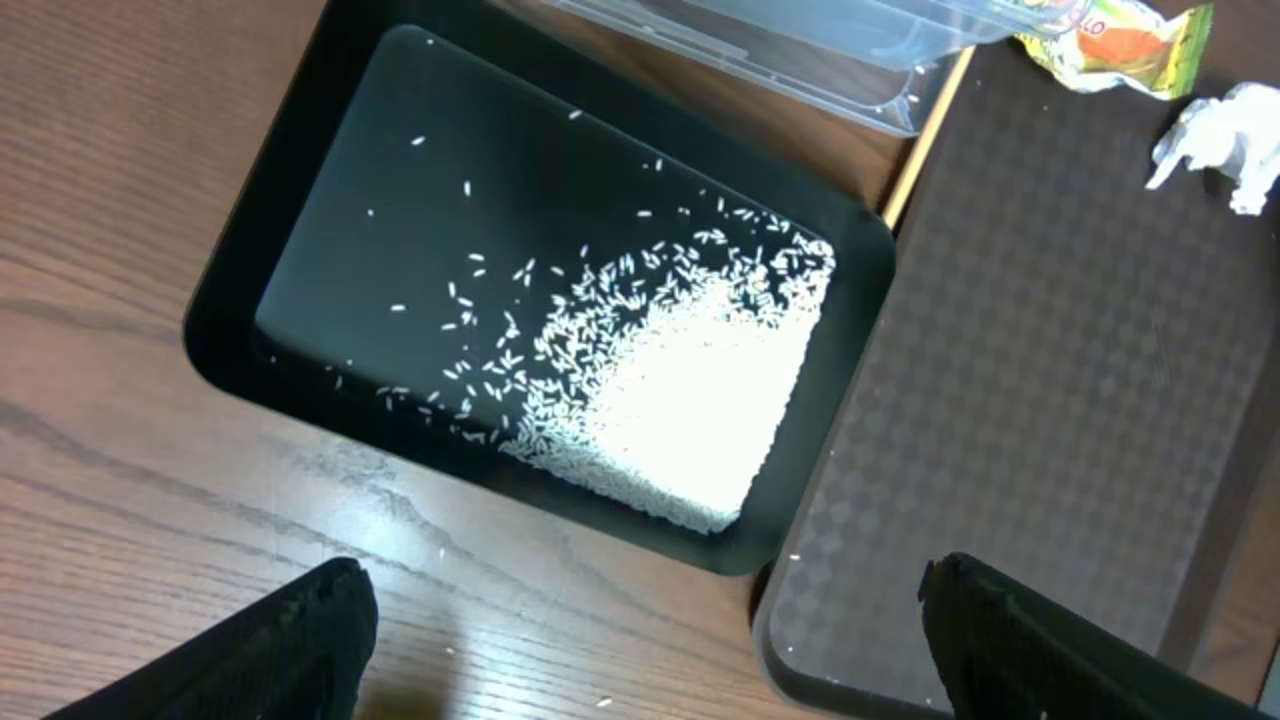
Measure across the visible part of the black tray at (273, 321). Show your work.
Physical size ≈ 30.1 cm
Edges: (258, 157), (839, 400)
Size in pixels = √((839 - 258)² + (400 - 157)²) = 630 px
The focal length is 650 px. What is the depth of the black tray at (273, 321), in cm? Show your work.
Depth = focal length · physical size / size in pixels = 650 · 30.1 / 630 = 31.1 cm
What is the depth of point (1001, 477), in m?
0.378
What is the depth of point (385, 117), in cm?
29.6
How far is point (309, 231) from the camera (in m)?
0.292
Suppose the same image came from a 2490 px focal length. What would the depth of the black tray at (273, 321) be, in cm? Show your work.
Depth = focal length · physical size / size in pixels = 2490 · 30.1 / 630 = 119.0 cm
